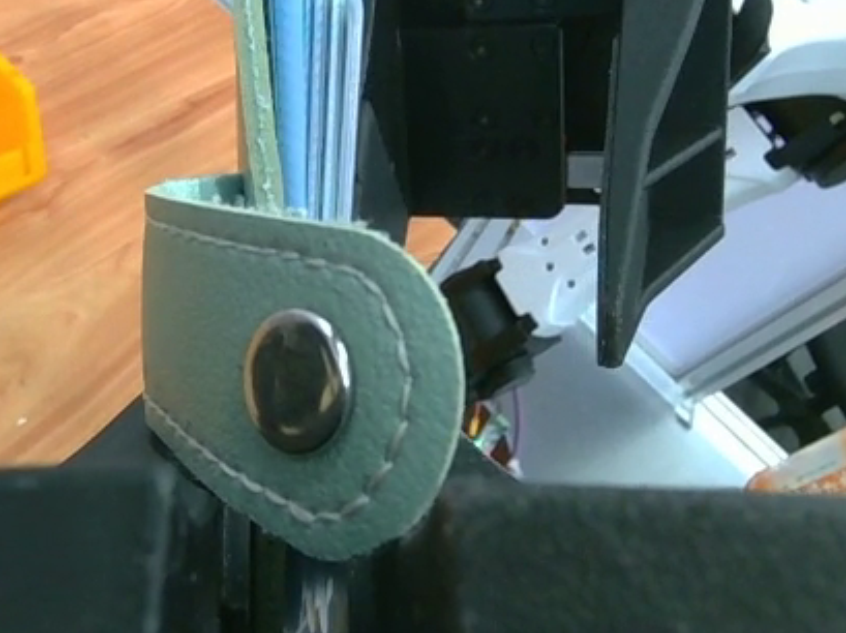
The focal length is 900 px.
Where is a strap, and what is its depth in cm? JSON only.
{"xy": [238, 263], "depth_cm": 7.8}
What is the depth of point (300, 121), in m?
0.103
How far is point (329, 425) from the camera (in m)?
0.065
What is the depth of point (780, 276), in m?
0.853
